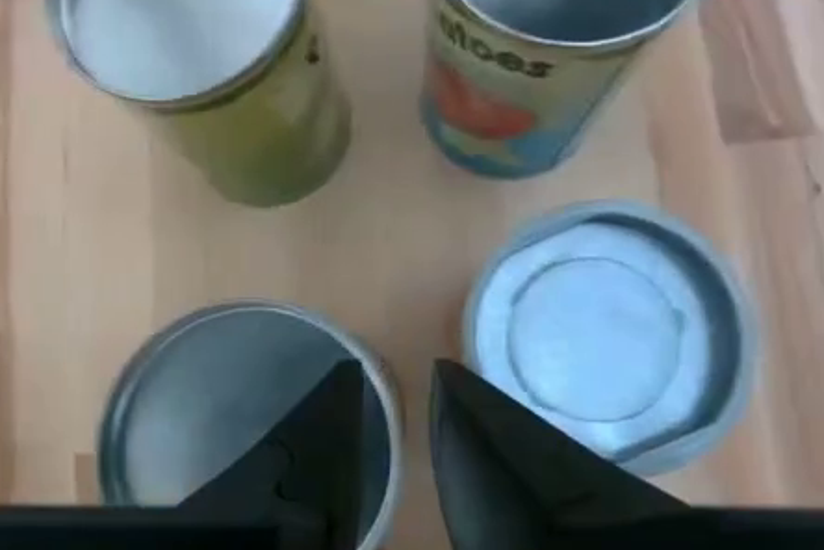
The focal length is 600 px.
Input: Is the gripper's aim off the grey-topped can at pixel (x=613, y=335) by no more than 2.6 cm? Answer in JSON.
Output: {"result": false}
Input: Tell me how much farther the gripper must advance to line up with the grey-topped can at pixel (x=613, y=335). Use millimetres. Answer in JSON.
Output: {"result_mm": 36}
